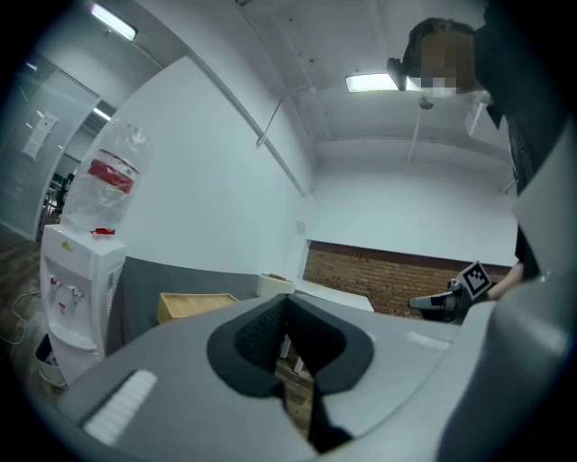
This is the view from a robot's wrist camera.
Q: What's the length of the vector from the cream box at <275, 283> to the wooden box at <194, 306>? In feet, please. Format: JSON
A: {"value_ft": 1.5}
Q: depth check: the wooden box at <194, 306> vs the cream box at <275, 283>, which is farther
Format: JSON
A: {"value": "cream box"}
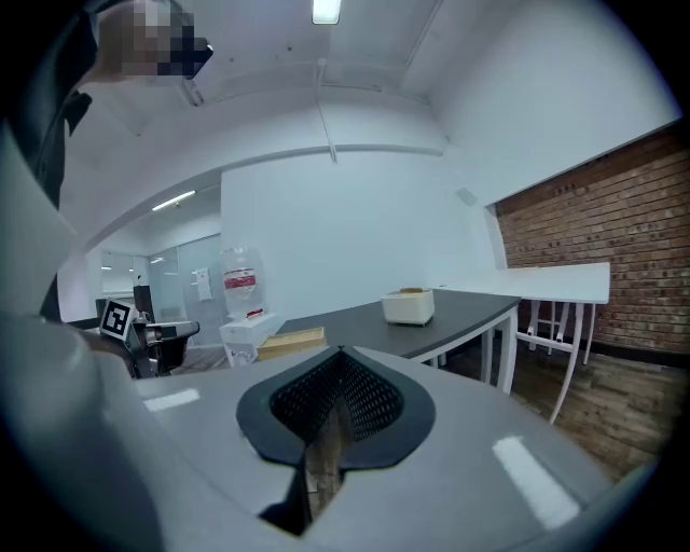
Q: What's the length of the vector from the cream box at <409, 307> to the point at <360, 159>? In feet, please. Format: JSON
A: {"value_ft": 4.0}
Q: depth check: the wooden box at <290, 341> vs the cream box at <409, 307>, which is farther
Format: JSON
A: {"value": "cream box"}
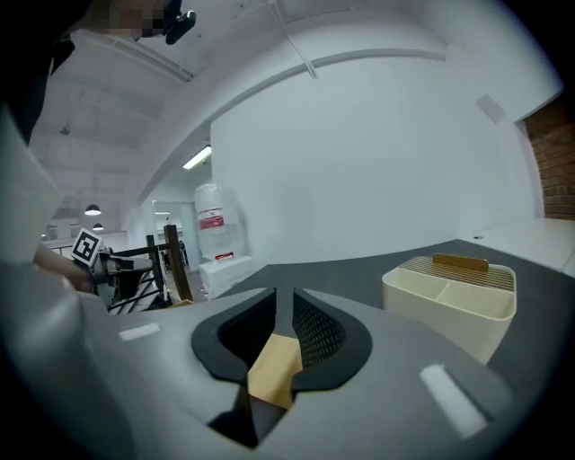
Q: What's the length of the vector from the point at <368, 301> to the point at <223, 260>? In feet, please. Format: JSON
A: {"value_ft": 2.2}
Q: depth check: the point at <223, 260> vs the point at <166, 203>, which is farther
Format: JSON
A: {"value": "point at <166, 203>"}
